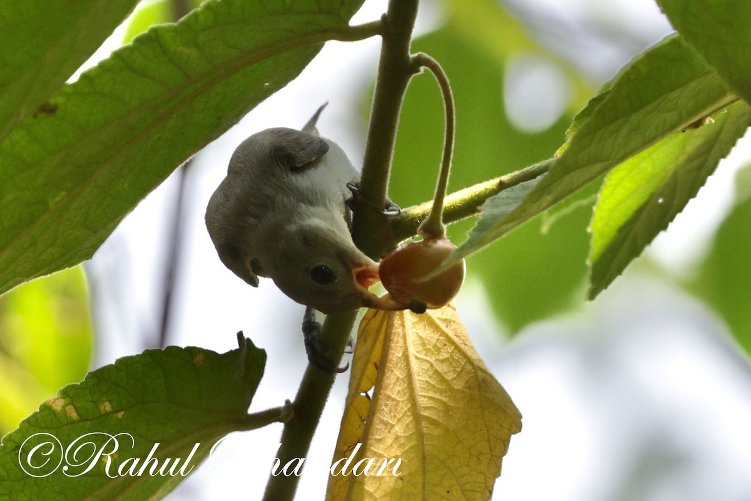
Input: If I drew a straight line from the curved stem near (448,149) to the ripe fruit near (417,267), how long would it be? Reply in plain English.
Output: The Euclidean distance from the curved stem near (448,149) to the ripe fruit near (417,267) measures 1.6cm.
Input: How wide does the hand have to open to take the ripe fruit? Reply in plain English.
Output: Side to side, the width of the ripe fruit is about 1.1cm.
